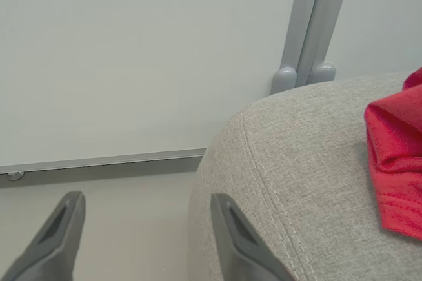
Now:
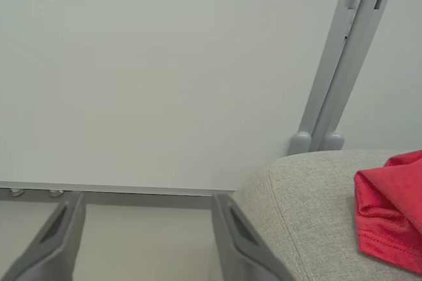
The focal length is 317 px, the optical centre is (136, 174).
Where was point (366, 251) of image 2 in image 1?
[394, 228]
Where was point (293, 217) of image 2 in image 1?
[280, 182]
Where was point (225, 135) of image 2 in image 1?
[194, 83]
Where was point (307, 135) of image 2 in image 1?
[291, 71]
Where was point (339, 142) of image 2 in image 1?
[330, 73]
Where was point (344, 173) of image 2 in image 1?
[345, 109]
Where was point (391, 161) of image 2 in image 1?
[417, 82]
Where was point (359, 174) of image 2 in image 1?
[371, 107]
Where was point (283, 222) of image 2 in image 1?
[266, 191]
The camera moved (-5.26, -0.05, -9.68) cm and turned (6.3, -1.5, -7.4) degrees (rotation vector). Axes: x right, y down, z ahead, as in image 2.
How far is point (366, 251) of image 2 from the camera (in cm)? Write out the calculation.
Same point in image 1: (394, 228)
Lens distortion: too large to triangulate
Depth by eye ≈ 24.0 cm
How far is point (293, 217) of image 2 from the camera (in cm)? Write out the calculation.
Same point in image 1: (280, 182)
Lens distortion: small
With the camera's turn undone = (280, 182) rotated by (-6.3, 1.5, 7.4) degrees = (287, 237)
Shift in y = 237 - 217 = 20 px
Pixels from centre = 237 - 174 = 63 px
Depth = (focal length * move down - pixels from centre * move ahead) / shift = (317 * (-0.05) - 63 * (-9.68)) / 20 = (-15.85 - (-609.84)) / 20 = 593.99 / 20 = 29.7 cm
